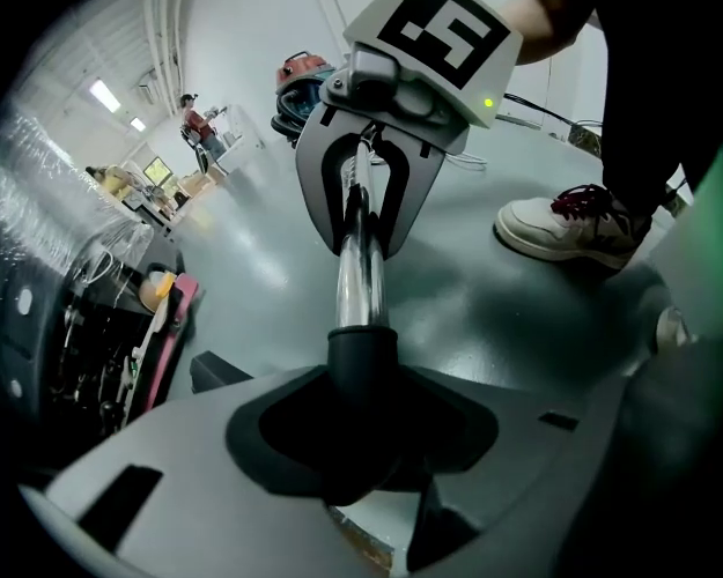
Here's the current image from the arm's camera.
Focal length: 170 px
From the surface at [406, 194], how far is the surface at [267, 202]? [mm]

553

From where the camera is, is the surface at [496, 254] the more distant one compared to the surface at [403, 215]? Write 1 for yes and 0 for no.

1

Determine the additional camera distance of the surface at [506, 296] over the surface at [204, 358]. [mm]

85

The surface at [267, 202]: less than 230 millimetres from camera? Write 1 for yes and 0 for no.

0

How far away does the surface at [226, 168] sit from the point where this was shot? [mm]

1748

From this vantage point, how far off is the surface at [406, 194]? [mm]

118

